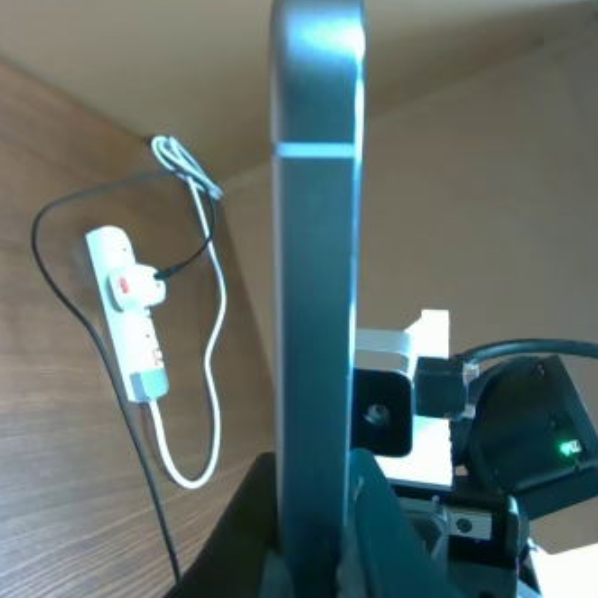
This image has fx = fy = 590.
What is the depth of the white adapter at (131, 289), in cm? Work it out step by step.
Physical size ≈ 19.9 cm
Edges: (117, 229), (157, 397)
Size in pixels = √((157 - 117)² + (397 - 229)²) = 173 px
Depth = focal length · physical size / size in pixels = 590 · 19.9 / 173 = 67.9 cm
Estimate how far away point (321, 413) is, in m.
0.067
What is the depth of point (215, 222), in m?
1.032
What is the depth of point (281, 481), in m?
0.069
